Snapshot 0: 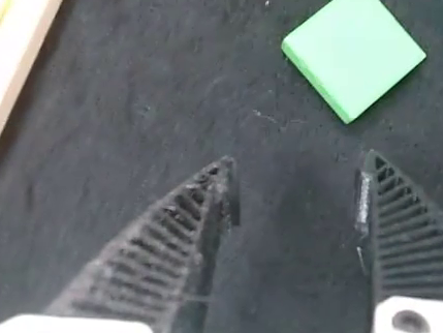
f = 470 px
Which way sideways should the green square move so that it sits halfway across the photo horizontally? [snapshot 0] left
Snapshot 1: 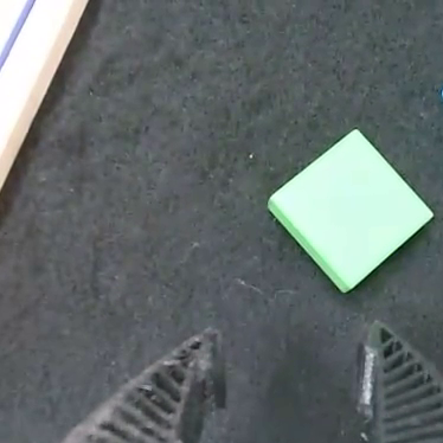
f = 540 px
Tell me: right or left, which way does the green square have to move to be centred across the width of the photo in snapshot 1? left
